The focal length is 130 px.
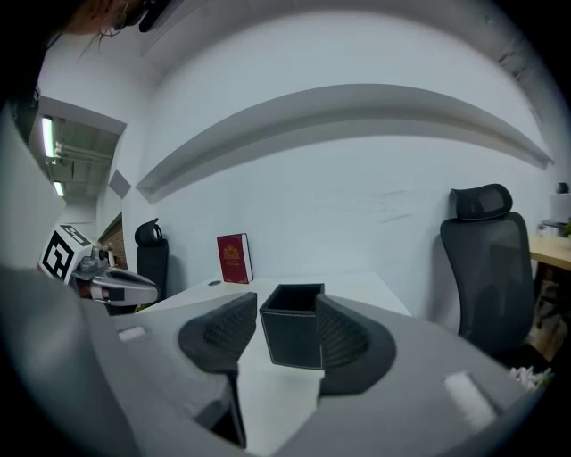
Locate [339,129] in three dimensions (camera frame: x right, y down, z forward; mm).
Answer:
(232, -428, 495)

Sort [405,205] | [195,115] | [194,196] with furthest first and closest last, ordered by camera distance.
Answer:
[194,196], [195,115], [405,205]

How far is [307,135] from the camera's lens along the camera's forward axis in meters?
0.531

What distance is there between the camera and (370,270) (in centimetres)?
48.9

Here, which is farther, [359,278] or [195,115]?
[195,115]

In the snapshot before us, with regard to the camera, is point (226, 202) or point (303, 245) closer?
point (303, 245)

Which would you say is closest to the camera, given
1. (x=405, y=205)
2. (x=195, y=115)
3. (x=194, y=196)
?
(x=405, y=205)

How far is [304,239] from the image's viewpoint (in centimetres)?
55.6

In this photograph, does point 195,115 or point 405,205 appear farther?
point 195,115

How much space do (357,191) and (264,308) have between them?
51.8 centimetres

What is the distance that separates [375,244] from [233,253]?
600 mm

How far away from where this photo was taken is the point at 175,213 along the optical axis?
76.6 centimetres

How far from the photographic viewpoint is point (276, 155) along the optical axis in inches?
22.49

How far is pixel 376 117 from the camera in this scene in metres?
0.446

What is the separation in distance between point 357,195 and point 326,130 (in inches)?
12.51

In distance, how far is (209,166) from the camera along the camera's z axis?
0.671 m

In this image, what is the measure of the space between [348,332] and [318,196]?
0.515 meters

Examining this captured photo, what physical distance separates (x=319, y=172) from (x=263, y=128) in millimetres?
363

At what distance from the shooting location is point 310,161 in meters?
0.535

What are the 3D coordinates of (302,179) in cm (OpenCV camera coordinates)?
(6.5, -19.9, 54.8)

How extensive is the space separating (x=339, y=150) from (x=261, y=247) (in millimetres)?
546

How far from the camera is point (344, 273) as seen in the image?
1.691 feet

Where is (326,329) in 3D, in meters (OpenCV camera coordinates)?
(0.030, 0.077, 0.085)
